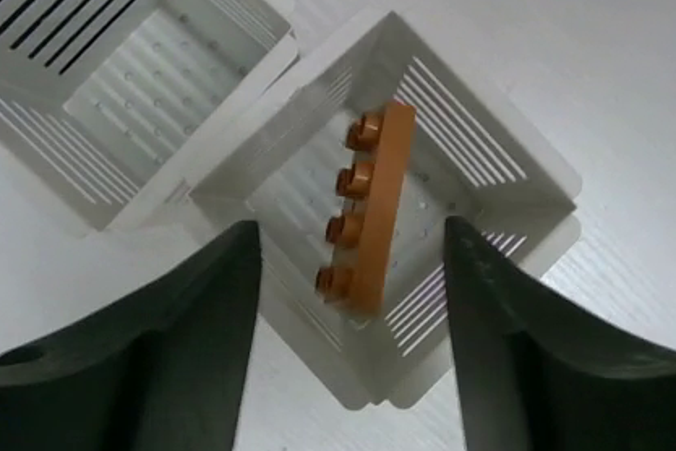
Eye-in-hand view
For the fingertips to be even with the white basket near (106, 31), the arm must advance twelve centimetres.
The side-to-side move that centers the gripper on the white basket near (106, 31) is ten centimetres to the left.
